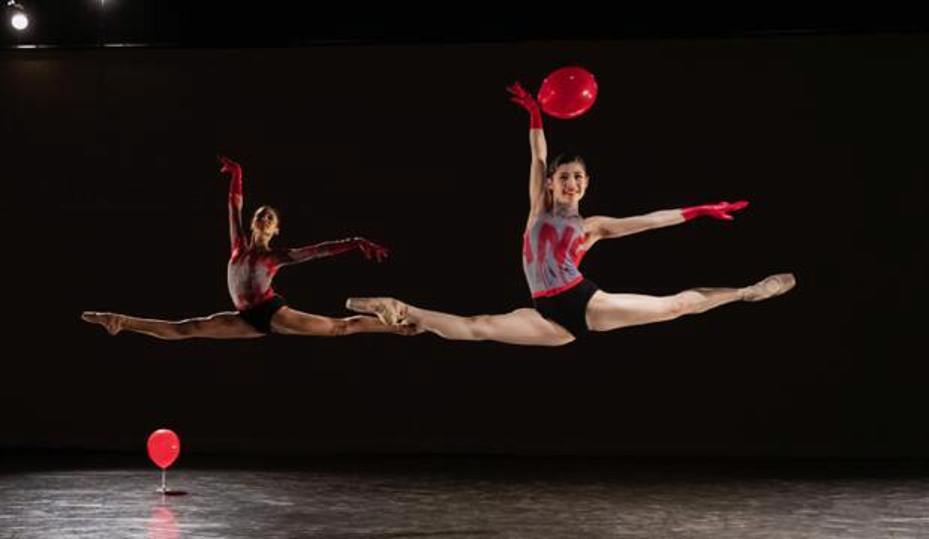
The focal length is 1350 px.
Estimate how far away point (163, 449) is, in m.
7.46
